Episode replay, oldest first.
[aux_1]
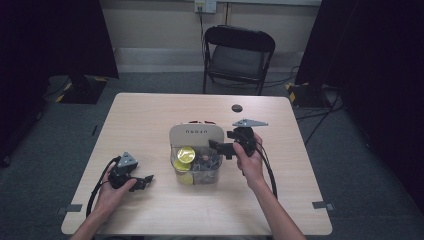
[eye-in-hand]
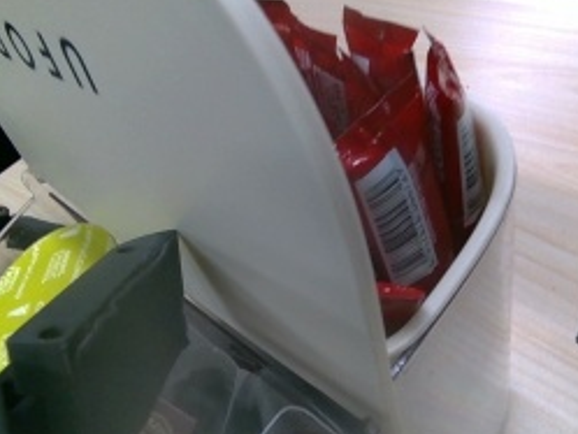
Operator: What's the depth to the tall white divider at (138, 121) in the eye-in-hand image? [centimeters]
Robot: 8.7 cm
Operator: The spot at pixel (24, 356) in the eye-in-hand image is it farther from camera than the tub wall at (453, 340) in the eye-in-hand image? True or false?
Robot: False
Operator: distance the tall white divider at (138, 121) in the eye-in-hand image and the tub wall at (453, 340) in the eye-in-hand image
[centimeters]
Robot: 7.6 cm
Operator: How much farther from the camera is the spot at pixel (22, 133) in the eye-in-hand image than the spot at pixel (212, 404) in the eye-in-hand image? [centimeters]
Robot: 3.0 cm
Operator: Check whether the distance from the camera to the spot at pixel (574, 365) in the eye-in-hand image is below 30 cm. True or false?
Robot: True
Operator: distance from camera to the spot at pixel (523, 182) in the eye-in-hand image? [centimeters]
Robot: 27.2 cm
